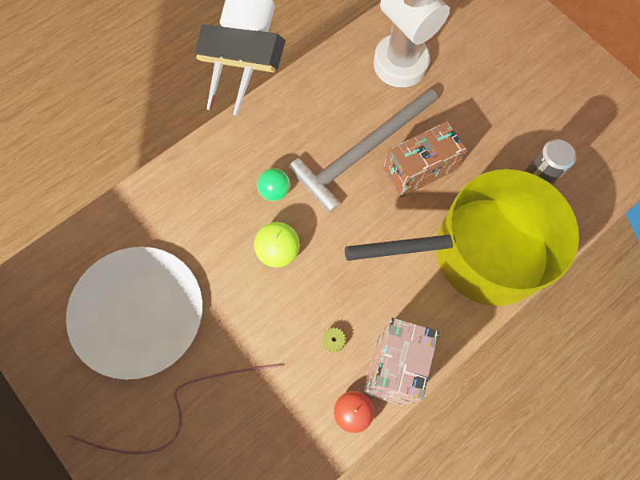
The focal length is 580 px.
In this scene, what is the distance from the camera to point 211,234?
1.002 m

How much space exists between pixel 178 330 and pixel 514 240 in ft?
1.928

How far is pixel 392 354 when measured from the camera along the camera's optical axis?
0.775m

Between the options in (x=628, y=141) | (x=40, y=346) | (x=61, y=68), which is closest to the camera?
(x=40, y=346)

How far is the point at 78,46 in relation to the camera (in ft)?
7.071

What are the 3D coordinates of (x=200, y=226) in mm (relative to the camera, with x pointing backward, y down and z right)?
(-1006, -24, -207)

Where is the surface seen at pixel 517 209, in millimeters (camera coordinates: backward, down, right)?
(-1027, -54, 348)

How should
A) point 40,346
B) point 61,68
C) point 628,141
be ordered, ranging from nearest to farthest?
point 40,346 → point 628,141 → point 61,68

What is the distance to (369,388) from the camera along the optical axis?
826mm

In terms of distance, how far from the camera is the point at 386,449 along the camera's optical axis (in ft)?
5.661

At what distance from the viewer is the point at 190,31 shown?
2.189 metres

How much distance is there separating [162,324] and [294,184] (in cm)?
33.0

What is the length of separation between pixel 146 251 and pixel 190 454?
33.0 cm

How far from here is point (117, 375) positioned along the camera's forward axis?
901 millimetres

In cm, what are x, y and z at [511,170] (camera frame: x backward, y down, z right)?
(-92.8, -11.0, 30.6)

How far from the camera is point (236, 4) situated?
805 mm

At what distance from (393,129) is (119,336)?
0.589 meters

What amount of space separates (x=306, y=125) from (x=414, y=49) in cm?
23.3

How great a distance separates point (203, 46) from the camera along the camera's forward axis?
0.852m

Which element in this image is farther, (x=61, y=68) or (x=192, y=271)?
(x=61, y=68)

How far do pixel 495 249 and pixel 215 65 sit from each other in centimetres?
55.1

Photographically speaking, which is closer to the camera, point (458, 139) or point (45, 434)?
point (45, 434)
